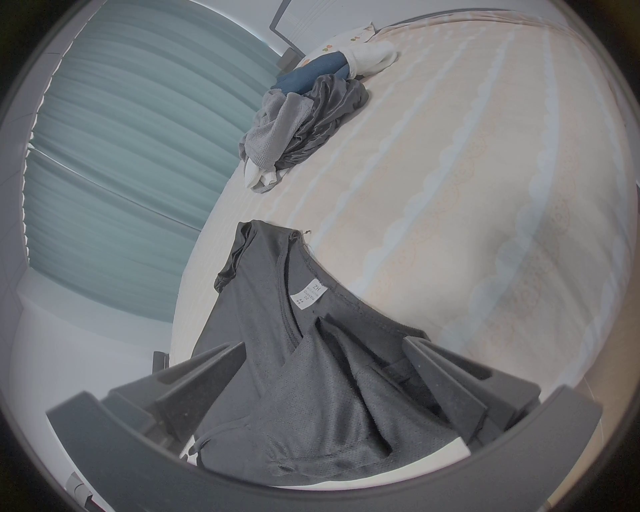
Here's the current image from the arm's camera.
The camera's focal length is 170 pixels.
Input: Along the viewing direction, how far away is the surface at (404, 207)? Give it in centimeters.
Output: 13.1
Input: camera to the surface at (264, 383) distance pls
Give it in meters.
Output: 0.165
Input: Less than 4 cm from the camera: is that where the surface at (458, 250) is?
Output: No
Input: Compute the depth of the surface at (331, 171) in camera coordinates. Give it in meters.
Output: 0.221
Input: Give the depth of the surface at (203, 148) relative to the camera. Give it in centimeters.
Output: 110.3
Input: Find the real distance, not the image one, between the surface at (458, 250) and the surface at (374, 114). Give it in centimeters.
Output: 23.2
